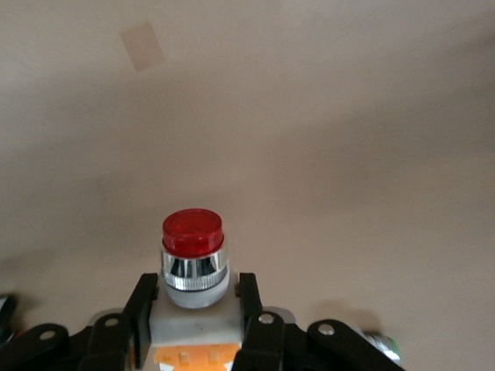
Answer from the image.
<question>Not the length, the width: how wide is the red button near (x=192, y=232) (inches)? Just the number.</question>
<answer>0.9</answer>
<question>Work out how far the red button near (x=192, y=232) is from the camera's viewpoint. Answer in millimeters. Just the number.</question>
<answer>131</answer>
